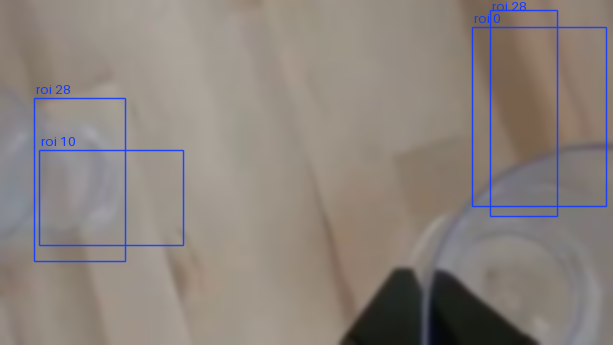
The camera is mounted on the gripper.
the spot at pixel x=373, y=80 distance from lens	31.1 centimetres
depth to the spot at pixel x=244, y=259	30.4 centimetres
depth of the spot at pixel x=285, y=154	30.9 centimetres
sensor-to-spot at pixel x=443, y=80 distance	30.9 centimetres
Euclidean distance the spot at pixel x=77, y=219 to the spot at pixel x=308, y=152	13.2 centimetres
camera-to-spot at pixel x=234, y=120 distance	31.3 centimetres
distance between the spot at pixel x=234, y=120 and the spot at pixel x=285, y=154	3.5 centimetres
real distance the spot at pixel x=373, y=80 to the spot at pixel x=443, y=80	4.2 centimetres
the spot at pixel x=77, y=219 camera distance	31.1 centimetres
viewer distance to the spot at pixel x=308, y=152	30.9 centimetres
